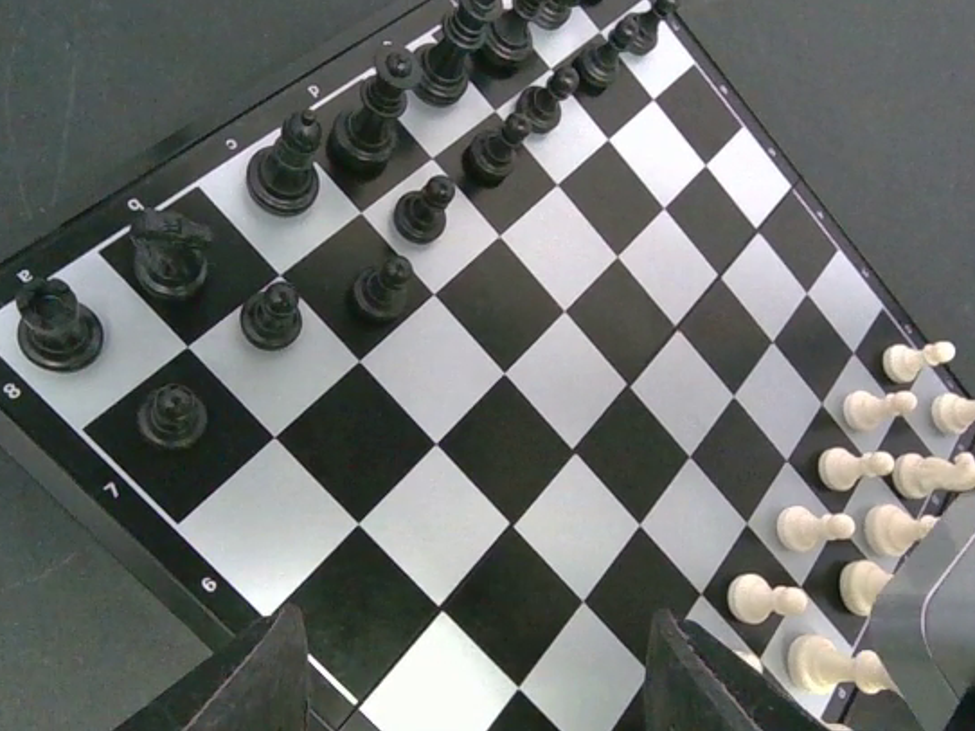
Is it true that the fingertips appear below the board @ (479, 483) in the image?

Yes.

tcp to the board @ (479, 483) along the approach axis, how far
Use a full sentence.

The fingertips would draw even with the board @ (479, 483) after a forward move of 10.2 centimetres.

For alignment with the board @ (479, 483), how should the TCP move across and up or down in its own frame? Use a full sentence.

It's 0.1 centimetres left and 3.5 centimetres down in the gripper's frame.

